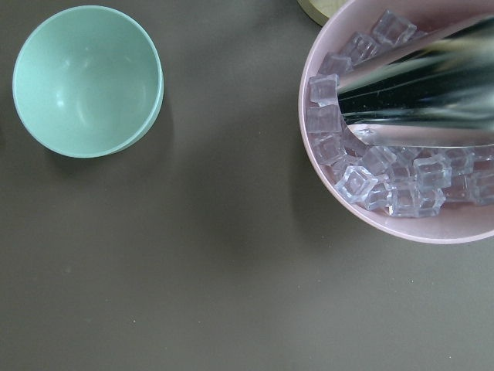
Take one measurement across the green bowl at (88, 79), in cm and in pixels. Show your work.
Actual size ≈ 13.2 cm
Opposite edges: (14, 99), (160, 64)
Apparent size = √((160 − 14)² + (99 − 64)²) = 150 px
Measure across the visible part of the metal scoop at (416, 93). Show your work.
Actual size ≈ 7.9 cm
Opposite edges: (416, 40), (416, 145)
Apparent size = 145 − 40 = 105 px
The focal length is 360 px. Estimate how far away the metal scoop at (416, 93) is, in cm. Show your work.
Distance from the camera = focal length × actual size ÷ apparent size = 360 × 7.9 ÷ 105 = 27.1 cm
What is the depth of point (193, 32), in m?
0.366
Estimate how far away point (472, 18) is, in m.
0.258
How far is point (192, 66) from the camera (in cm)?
36.4
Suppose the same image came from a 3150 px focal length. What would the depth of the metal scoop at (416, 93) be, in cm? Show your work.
Distance from the camera = focal length × actual size ÷ apparent size = 3150 × 7.9 ÷ 105 = 237.0 cm
